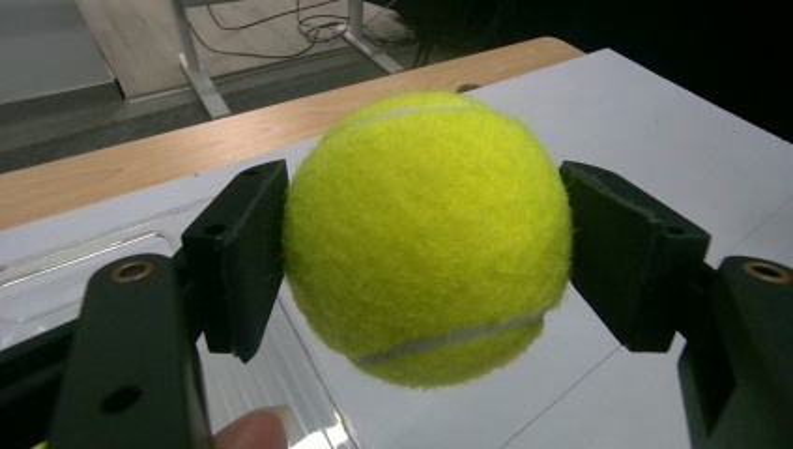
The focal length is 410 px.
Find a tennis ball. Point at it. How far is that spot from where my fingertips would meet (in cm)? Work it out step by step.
Where the fingertips would meet: at (414, 206), depth ≈ 10.8 cm
Tennis ball: at (425, 232), depth ≈ 7.9 cm
Forward = object depth − fingertip depth = 7.9 − 10.8 = -2.9 cm
Right of the fingertips ≈ 0.1 cm
Down from the fingertips ≈ 0.6 cm
Straight-line distance = √(forward² + right² + down²) = √((-2.9)² + 0.1² + 0.6²) = 3.0 cm
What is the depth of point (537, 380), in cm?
25.0
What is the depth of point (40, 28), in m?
1.314
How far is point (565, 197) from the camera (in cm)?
9.7
